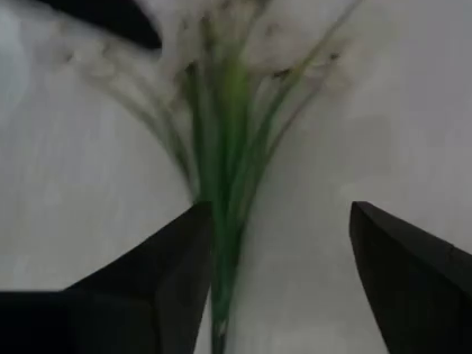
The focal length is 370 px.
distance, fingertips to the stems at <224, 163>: 10.2 centimeters
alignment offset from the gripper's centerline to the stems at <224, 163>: 2.6 centimeters left, 2.2 centimeters down
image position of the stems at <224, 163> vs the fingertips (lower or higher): higher
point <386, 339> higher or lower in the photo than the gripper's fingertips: lower
